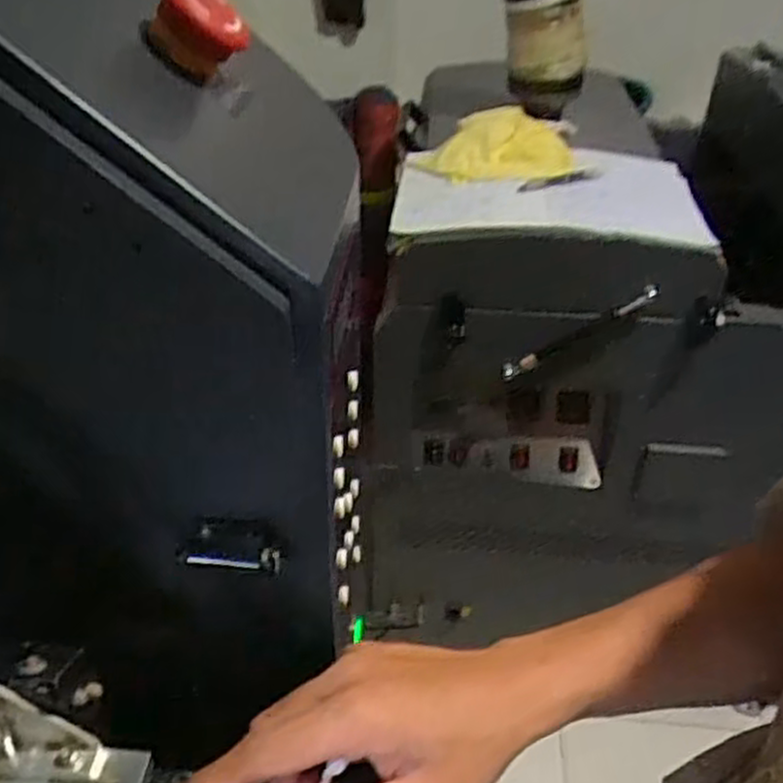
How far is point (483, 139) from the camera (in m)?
1.274
